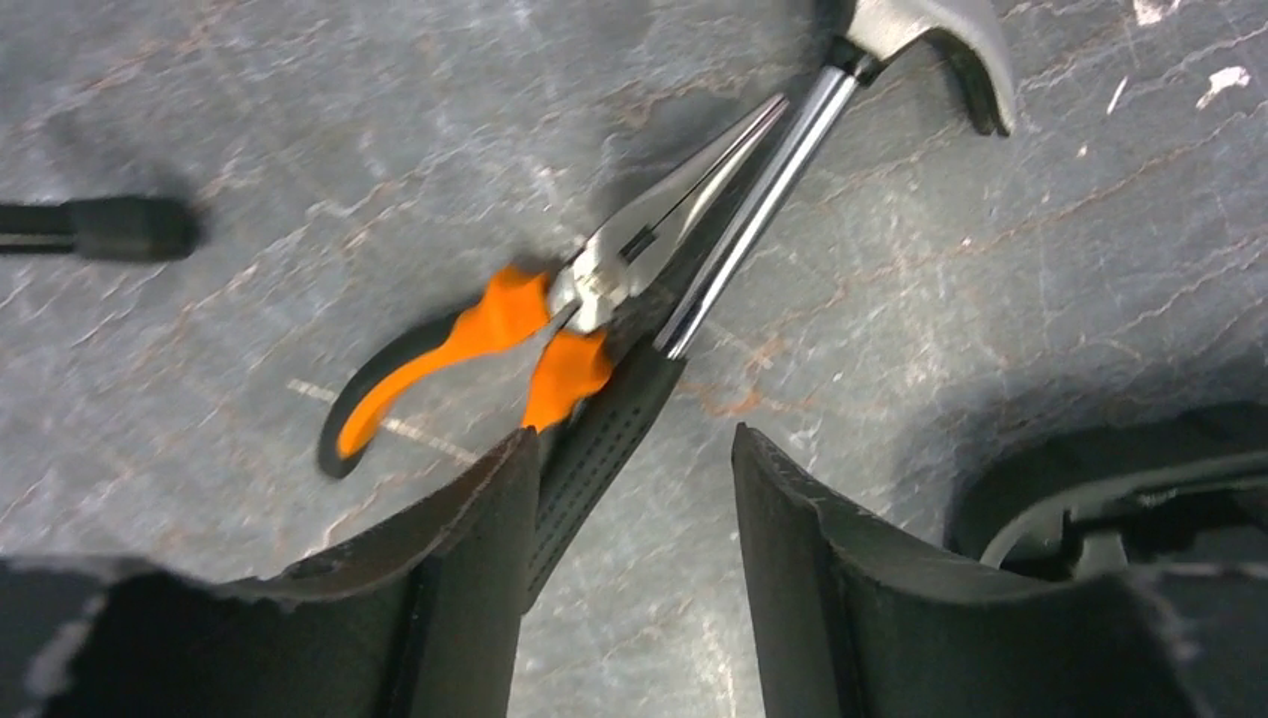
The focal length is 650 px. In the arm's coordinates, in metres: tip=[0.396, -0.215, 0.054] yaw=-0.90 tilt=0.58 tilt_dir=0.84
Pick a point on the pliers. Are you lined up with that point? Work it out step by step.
Pliers: at (609, 272)
Spot straight below the gripper: (645, 406)
Offset right in the picture ≈ -0.010 m
Offset up in the picture ≈ 0.034 m
Picture right, in the arm's axes = (cos(yaw), sin(yaw)) = (cos(-0.90), sin(-0.90)) = (0.622, -0.783)
Picture up, in the arm's axes = (-sin(yaw), cos(yaw)) = (0.783, 0.622)
Move = offset right × picture right + offset up × picture up = -0.010 × (0.622, -0.783) + 0.034 × (0.783, 0.622) = (0.020, 0.029) m
Target = tip + move = (0.396, -0.215) + (0.020, 0.029) = (0.416, -0.186) m
Distance to move = √(0.020² + 0.029²) = 0.035 m
Lined up (within 0.02 m)? 0.035 ≥ 0.02, so no
